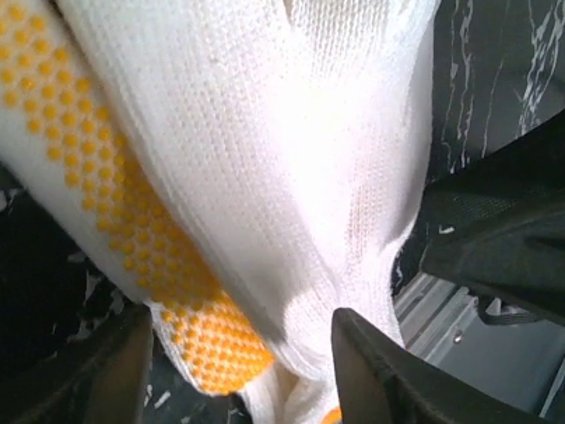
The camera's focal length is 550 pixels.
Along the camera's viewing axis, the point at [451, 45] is 24.9 centimetres out.
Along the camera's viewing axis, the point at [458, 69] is 26.2 centimetres out.
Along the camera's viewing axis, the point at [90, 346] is 10.6 centimetres out.
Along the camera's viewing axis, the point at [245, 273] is 13.8 centimetres out.
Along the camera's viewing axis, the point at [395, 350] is 10.9 centimetres out.
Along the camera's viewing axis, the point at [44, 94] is 10.2 centimetres out.
